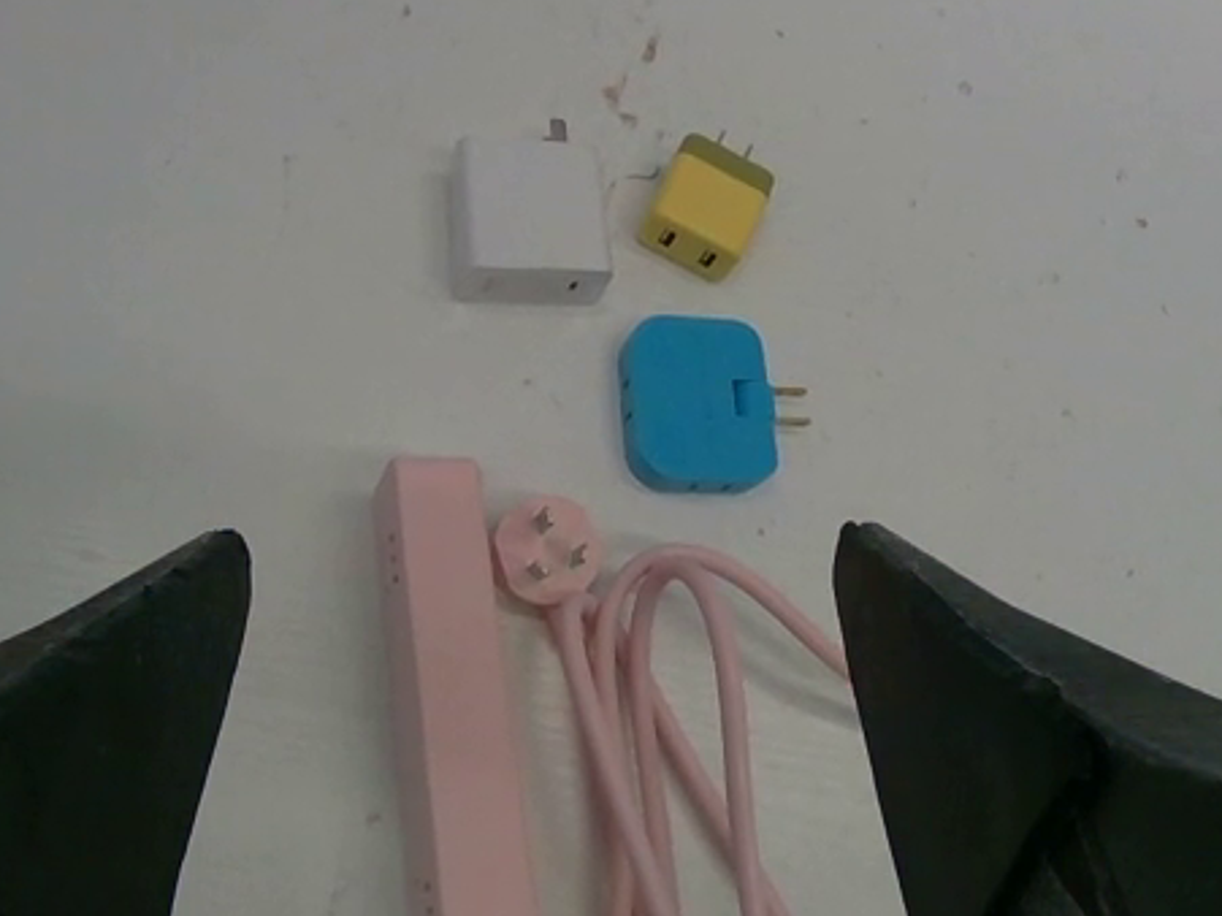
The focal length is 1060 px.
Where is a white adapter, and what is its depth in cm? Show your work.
Position in the image: (527, 196)
Opposite edges: (531, 142), (531, 302)
Apparent size = 302 - 142 = 160 px
Physical size ≈ 6.1 cm
Depth = focal length × physical size / apparent size = 1060 × 6.1 / 160 = 40.4 cm
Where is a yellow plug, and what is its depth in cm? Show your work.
Position in the image: (713, 193)
Opposite edges: (680, 263), (733, 156)
Apparent size = √((733 - 680)² + (263 - 156)²) = 119 px
Physical size ≈ 4.8 cm
Depth = focal length × physical size / apparent size = 1060 × 4.8 / 119 = 42.8 cm
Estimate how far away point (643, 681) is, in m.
0.352
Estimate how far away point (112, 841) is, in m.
0.103
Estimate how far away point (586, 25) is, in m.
0.462
